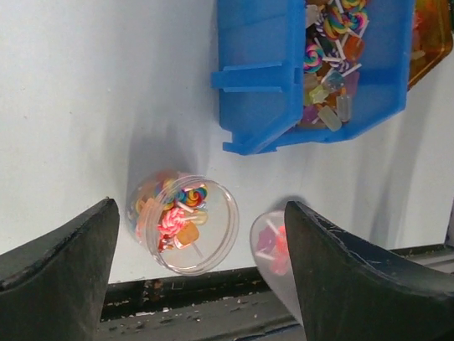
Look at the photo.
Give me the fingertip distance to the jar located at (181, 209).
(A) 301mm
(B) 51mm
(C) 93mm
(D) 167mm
D
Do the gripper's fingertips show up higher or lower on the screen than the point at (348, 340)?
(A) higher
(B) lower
A
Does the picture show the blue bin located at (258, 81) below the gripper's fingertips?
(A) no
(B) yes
A
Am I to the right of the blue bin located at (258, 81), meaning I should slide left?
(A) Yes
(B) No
B
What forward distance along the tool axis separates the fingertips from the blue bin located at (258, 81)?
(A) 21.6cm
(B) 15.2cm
B
